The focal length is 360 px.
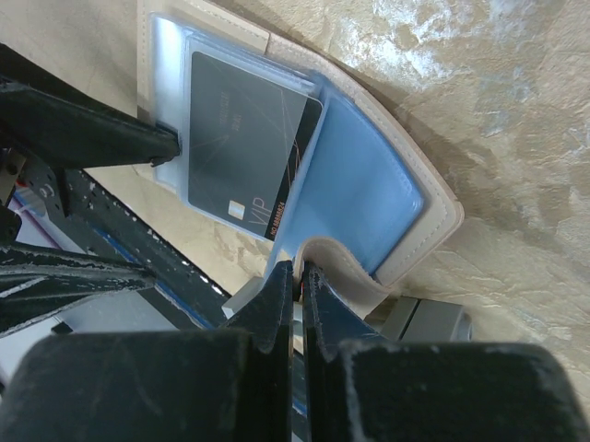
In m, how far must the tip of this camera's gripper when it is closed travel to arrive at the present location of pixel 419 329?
0.058

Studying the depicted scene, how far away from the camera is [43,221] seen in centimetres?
42.7

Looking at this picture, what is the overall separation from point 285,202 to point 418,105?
0.070 metres

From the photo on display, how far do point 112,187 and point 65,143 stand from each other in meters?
0.134

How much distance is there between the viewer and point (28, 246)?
0.123 meters

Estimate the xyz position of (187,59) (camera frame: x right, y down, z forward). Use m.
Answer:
(-0.044, -0.065, 0.139)

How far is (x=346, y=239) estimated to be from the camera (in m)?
0.156

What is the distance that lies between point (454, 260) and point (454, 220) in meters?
0.031

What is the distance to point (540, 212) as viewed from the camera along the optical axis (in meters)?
0.122

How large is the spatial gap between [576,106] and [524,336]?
96 mm

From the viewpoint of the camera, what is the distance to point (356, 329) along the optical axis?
0.264ft

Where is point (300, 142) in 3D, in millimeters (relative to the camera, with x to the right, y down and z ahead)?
(-1, -33, 143)

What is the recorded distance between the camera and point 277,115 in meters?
0.139

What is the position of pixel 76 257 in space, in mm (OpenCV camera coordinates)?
(-81, 11, 129)

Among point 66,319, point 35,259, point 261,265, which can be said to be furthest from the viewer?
point 66,319

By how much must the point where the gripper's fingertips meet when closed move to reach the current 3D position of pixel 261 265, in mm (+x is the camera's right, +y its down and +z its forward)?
(-25, 7, 83)

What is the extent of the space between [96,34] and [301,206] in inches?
6.19

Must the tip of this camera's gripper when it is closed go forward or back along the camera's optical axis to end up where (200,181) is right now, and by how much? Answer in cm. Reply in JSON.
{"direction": "forward", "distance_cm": 3.0}

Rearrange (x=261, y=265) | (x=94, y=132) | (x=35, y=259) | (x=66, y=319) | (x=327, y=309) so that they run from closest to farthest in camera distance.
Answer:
1. (x=327, y=309)
2. (x=35, y=259)
3. (x=94, y=132)
4. (x=261, y=265)
5. (x=66, y=319)

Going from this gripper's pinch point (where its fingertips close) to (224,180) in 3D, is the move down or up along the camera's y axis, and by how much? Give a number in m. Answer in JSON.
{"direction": "up", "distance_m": 0.040}

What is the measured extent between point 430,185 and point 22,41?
295 millimetres

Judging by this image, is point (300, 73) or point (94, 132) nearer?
point (300, 73)

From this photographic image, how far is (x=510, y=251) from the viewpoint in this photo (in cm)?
13.5

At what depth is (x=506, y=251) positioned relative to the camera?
136mm

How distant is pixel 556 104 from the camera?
4.09 inches

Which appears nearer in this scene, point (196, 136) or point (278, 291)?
point (278, 291)

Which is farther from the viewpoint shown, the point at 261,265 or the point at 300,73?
the point at 261,265
